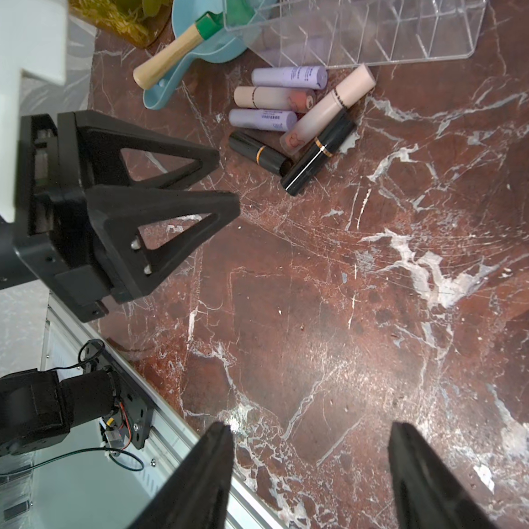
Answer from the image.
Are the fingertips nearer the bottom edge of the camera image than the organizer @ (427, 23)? Yes.
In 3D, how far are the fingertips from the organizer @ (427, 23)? That's about 262 mm.
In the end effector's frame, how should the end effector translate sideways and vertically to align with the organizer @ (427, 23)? Move the gripper 85 mm right and 131 mm up.
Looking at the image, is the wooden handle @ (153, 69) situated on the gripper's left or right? For the wooden handle @ (153, 69), it's left.
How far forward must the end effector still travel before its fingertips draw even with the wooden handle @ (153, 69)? The wooden handle @ (153, 69) is 325 mm ahead.
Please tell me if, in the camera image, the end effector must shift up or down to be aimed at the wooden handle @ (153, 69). Up from the camera's view.
